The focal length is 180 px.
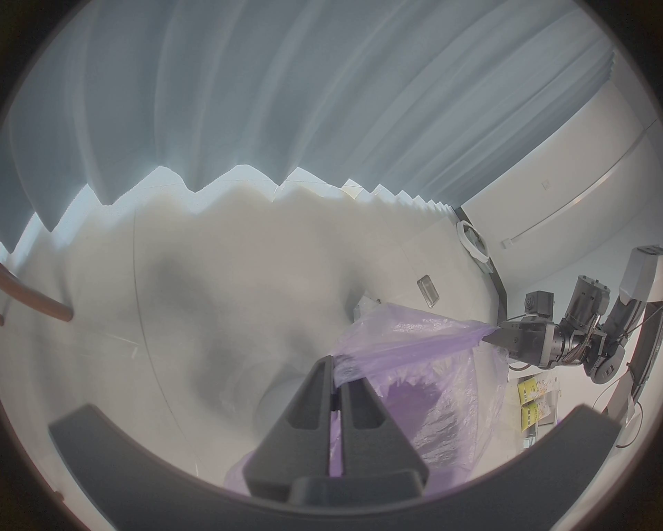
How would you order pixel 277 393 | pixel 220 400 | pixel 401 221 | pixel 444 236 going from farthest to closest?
pixel 444 236, pixel 401 221, pixel 277 393, pixel 220 400

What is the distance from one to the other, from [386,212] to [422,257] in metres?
0.26

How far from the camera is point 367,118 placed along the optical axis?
1.265 feet

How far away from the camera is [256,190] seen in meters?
0.46

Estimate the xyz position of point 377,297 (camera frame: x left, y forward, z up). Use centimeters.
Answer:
(-13.4, 50.8, -9.0)

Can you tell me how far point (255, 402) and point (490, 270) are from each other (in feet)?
6.53

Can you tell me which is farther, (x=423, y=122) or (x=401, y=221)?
(x=401, y=221)

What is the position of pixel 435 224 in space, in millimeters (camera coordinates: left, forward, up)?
(-705, 1084, 280)

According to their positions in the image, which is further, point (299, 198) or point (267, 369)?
point (299, 198)

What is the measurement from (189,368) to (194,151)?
0.38 m

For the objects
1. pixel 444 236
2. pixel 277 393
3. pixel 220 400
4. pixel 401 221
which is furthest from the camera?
pixel 444 236

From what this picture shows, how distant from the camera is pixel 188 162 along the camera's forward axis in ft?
0.87

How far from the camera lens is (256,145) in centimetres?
37.6

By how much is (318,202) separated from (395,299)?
1.306ft

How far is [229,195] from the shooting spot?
0.40 m

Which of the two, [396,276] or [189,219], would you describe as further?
[396,276]

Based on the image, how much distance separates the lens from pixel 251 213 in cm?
41.7

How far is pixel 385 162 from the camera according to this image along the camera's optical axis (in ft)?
1.92

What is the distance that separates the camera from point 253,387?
26.2 cm

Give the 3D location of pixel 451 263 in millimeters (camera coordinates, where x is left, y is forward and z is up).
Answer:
(-717, 949, 19)

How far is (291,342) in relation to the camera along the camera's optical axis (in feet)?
1.10

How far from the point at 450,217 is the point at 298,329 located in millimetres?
1708

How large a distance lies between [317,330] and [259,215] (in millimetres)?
310
